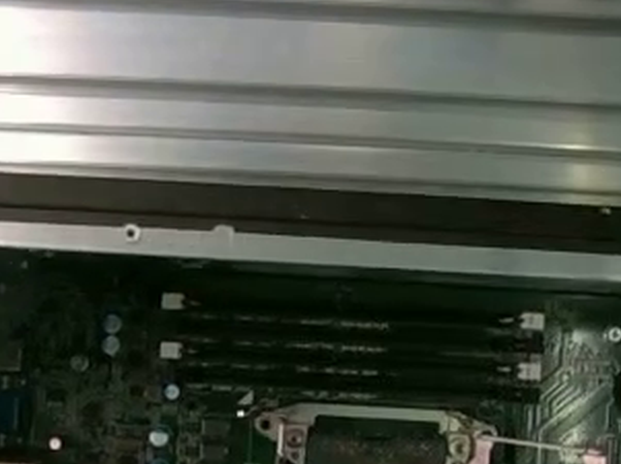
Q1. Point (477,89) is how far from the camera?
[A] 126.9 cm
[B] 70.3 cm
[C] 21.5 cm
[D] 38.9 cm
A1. D

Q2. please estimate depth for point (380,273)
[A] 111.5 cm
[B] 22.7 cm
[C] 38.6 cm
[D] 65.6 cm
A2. B

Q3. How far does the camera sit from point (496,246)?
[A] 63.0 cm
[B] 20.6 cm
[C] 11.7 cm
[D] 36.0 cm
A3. B

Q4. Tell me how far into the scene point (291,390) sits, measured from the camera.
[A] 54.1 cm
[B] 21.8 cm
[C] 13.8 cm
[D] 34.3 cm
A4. D

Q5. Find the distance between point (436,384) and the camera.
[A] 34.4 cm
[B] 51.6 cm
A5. A

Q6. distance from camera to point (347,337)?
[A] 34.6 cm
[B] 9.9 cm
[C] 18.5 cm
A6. A

